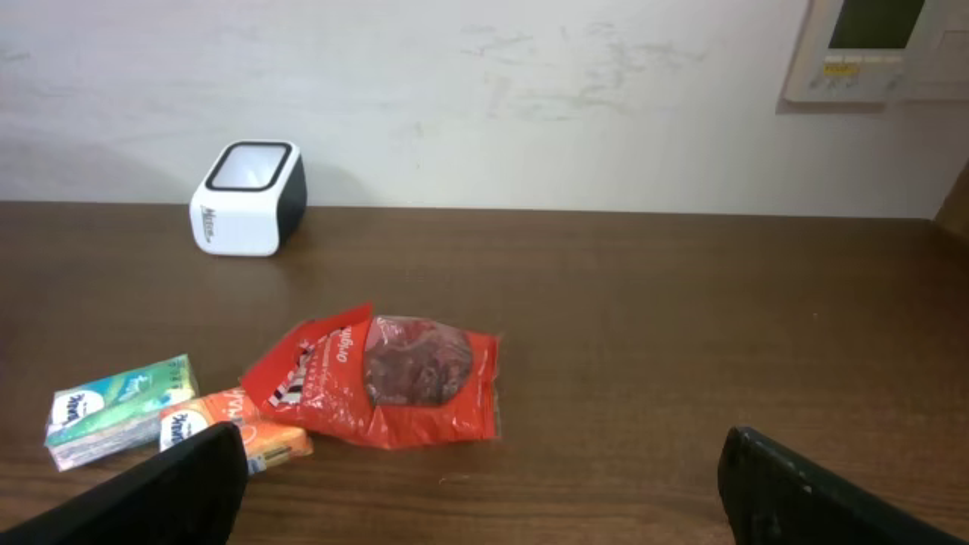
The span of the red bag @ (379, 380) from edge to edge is 8.6cm.
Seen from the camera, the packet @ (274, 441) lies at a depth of 27.8cm.
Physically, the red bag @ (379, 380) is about 14.1cm in length.
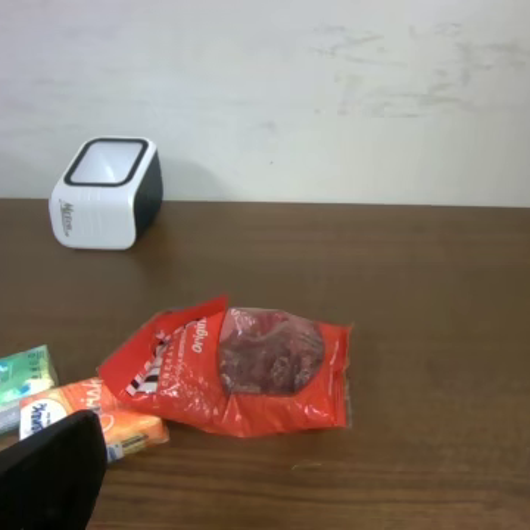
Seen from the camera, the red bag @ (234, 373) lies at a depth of 30.7cm.
